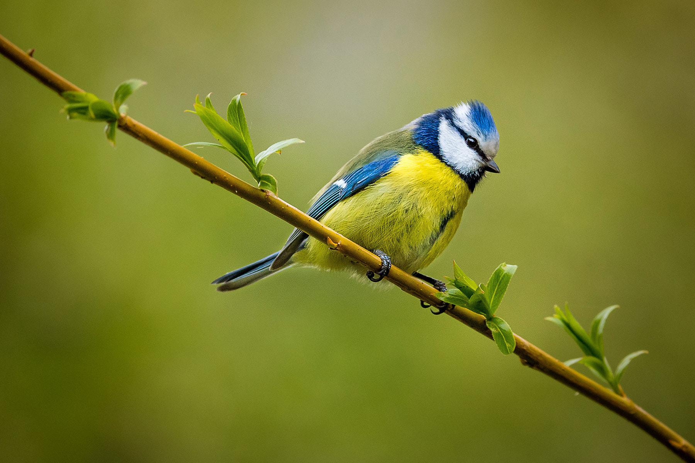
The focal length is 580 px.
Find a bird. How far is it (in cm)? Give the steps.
Pixel: (395, 198)
Endpoints: (218, 289), (495, 129)
Size in the image = √((495 - 218)² + (289 - 129)²) = 320 px
Physical size ≈ 11.6 cm
Depth = focal length · physical size / size in the image = 580 · 11.6 / 320 = 21.0 cm
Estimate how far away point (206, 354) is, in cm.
29.4
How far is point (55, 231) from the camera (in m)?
0.296
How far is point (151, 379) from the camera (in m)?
0.286
